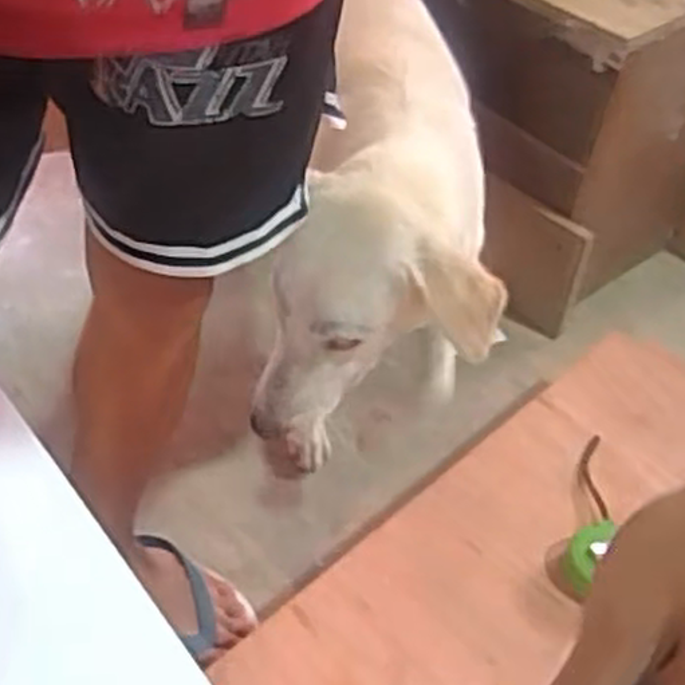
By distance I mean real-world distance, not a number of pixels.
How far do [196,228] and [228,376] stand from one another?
63.4cm

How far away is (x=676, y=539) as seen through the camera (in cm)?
33.4

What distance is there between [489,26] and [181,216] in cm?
137.2

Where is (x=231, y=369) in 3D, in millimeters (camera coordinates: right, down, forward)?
(-149, 34, 1302)

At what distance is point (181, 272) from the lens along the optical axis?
70.1 centimetres

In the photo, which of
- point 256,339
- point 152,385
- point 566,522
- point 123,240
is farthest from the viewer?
point 256,339

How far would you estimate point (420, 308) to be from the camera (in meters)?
0.732

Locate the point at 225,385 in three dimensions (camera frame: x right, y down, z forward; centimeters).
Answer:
(-15.5, 5.4, 128.8)

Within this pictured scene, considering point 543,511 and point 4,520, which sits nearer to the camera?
point 4,520

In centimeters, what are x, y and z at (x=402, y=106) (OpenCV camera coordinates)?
(5.4, -21.8, 90.2)

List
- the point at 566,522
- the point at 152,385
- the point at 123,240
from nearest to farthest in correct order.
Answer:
the point at 123,240 → the point at 152,385 → the point at 566,522

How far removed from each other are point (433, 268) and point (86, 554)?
0.400m

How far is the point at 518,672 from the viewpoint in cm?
95.2

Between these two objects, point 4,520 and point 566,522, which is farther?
point 566,522

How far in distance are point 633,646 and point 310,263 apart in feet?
1.465

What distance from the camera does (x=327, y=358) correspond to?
29.77 inches

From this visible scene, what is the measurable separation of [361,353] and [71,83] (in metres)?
0.292

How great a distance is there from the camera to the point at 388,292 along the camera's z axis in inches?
29.03

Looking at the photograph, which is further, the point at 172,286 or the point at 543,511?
the point at 543,511

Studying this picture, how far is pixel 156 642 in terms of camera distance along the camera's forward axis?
36.9cm

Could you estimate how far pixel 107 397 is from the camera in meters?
0.807

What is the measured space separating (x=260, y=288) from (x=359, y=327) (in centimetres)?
70.6

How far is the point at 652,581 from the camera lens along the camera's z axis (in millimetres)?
331
